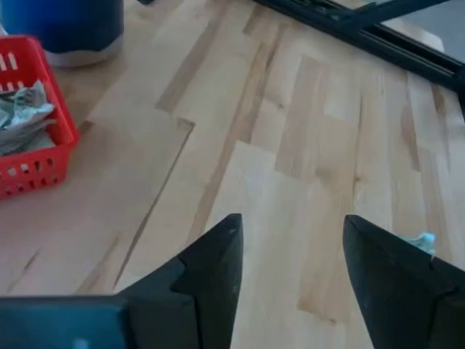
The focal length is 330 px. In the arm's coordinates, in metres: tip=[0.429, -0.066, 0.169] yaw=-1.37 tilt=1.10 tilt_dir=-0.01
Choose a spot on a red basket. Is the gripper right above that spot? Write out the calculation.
Red basket: pixel (1, 62)
Where the gripper would land: (196, 340)
Gap right in the picture ≈ -0.180 m
Gap up in the picture ≈ 0.166 m
Picture right, in the arm's axes = (cos(yaw), sin(yaw)) = (cos(-1.37), sin(-1.37)) = (0.199, -0.980)
Picture up, in the arm's axes = (-sin(yaw), cos(yaw)) = (0.980, 0.199)
Move = gap right * picture right + gap up * picture up = -0.180 * (0.199, -0.980) + 0.166 * (0.980, 0.199) = (0.127, 0.209) m
Goal = tip + move = (0.429, -0.066) + (0.127, 0.209) = (0.556, 0.143) m
Distance to move = sqrt(0.127^2 + 0.209^2) = 0.245 m
Lined up (within 0.02 m)? 0.245 >= 0.02, so no
